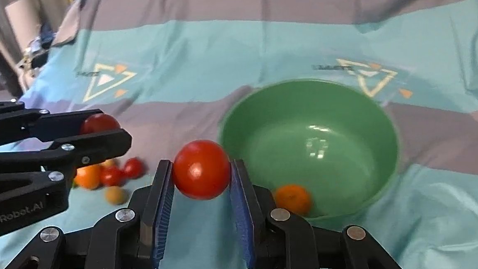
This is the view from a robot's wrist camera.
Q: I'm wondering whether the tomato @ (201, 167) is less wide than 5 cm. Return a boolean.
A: True
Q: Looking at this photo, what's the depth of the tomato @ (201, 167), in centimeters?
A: About 11 cm
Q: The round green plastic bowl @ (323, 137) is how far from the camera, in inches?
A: About 13 in
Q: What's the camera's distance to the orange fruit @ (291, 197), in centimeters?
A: About 24 cm
